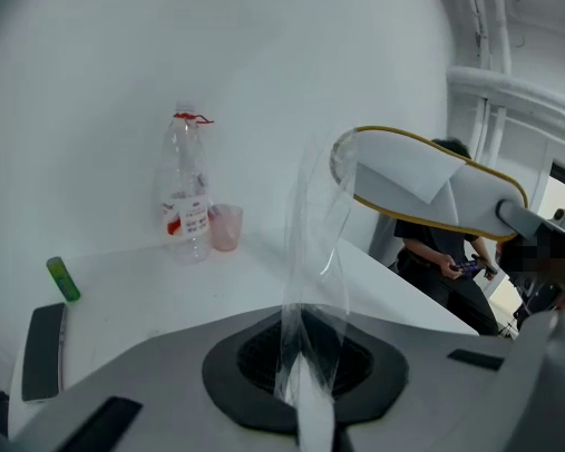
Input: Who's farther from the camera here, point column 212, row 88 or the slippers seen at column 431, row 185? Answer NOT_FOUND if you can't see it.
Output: point column 212, row 88
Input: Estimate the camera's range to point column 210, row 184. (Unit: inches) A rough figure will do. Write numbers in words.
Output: fourteen inches
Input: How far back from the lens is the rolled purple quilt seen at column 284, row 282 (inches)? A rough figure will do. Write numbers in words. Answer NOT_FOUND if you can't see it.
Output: NOT_FOUND
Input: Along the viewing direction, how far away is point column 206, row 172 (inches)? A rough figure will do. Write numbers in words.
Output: fourteen inches
